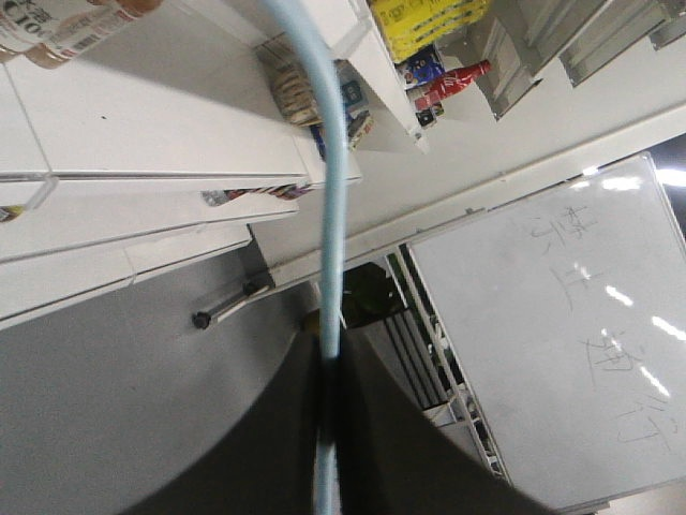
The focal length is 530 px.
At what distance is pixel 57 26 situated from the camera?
0.434m

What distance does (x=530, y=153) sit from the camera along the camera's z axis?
2.102 metres

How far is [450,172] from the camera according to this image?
2218 mm

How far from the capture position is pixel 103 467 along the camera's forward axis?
129.4 centimetres

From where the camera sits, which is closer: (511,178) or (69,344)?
(69,344)

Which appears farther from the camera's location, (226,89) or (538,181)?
(538,181)

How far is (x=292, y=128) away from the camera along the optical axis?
1310 mm

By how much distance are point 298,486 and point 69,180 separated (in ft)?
1.614

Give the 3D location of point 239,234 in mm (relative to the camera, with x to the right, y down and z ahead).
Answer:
(-367, -15, 2139)

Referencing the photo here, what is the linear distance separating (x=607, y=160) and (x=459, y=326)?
33.14 inches

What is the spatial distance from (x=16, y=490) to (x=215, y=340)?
3.114ft

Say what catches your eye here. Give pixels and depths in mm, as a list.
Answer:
- basket handle (333, 160): 92 mm

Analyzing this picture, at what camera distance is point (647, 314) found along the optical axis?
183.4 centimetres

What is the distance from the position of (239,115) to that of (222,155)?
0.170 metres

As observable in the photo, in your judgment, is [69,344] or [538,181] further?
[538,181]

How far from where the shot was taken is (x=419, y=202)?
2.277m

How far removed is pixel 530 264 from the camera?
190.3 cm

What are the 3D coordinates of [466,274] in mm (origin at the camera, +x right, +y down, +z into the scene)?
(506, 133, 1963)
